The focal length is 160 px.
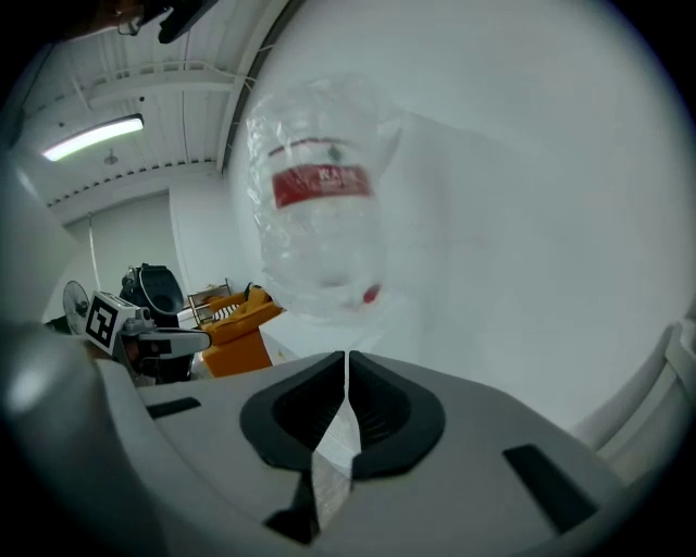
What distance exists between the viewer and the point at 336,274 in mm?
274

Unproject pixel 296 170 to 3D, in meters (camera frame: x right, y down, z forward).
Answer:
(-0.078, -0.156, 0.211)

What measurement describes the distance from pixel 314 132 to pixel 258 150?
0.352ft

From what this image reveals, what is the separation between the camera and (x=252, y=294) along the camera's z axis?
1490mm

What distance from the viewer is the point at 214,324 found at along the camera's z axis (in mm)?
749

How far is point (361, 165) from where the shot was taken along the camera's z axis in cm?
24.8

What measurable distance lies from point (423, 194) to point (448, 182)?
5.9 centimetres

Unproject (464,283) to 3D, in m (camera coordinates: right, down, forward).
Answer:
(0.246, 0.015, 0.309)

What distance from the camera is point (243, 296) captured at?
2.087 metres

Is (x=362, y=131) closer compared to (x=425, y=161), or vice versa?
(x=362, y=131)

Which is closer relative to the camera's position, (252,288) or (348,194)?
(348,194)

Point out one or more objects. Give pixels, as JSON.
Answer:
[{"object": "clear bottle", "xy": [321, 196]}]

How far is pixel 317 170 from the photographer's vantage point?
8.38 inches

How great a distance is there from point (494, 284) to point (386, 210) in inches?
11.73

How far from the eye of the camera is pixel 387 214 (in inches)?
15.75

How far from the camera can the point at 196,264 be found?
203.9 cm

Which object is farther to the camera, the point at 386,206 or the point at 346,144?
the point at 386,206

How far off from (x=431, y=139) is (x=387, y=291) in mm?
392
